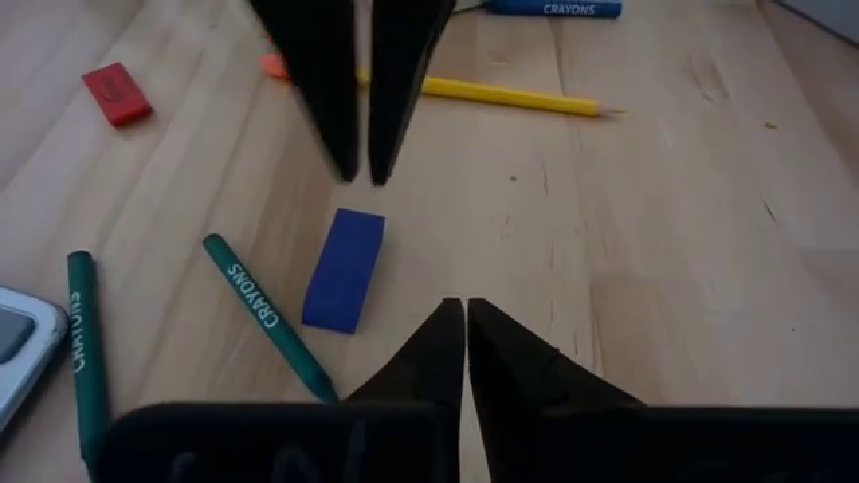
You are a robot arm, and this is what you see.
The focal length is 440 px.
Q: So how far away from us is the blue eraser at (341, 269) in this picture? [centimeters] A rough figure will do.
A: Approx. 17 centimeters
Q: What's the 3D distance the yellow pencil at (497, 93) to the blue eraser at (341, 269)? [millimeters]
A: Approx. 125 millimeters
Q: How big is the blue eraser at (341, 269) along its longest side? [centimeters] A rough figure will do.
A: Approx. 5 centimeters
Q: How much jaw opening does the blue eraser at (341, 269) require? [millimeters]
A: Approx. 21 millimeters
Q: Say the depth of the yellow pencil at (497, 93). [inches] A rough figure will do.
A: Approx. 9 inches
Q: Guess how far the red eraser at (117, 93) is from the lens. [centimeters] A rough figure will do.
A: Approx. 22 centimeters
